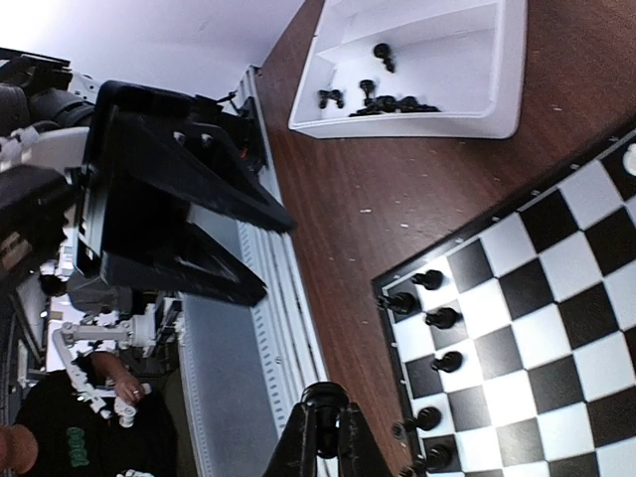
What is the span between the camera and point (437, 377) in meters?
0.220

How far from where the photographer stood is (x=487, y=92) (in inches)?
9.11

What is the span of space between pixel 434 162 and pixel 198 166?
0.209m

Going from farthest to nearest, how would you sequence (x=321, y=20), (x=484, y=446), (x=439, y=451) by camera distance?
(x=321, y=20)
(x=439, y=451)
(x=484, y=446)

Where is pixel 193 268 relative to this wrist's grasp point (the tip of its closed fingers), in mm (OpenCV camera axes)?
(-60, -40, 51)

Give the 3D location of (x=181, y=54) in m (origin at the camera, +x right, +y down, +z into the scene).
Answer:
(-0.306, -0.392, 0.612)

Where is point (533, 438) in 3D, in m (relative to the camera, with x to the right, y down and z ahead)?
(0.129, 0.124, 0.153)

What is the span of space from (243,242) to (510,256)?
0.428m

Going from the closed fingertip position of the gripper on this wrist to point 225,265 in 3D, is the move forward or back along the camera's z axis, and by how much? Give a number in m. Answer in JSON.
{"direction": "forward", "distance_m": 0.068}

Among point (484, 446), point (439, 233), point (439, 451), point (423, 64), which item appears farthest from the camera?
point (423, 64)

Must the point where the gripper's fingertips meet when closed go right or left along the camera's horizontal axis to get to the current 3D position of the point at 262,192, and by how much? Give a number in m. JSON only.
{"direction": "left", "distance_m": 0.029}

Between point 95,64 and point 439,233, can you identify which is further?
point 95,64

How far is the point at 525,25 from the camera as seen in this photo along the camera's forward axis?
20.1 centimetres

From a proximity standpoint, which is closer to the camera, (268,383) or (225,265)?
(225,265)

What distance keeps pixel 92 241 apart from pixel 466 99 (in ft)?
0.915

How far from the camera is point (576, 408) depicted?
0.452 feet

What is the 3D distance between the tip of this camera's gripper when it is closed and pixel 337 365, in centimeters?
25.1

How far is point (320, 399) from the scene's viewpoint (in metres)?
0.093

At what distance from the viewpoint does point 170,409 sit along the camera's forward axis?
85.6 centimetres

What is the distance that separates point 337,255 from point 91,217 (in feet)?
0.847

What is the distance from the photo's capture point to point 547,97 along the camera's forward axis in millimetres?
193

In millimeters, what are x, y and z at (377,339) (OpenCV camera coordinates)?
(49, 94, 295)

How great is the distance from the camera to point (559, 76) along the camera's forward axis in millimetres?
184

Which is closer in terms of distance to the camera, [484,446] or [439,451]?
[484,446]

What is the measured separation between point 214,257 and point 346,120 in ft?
0.677

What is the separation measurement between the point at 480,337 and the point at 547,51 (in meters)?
0.219

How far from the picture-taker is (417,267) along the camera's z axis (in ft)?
0.830
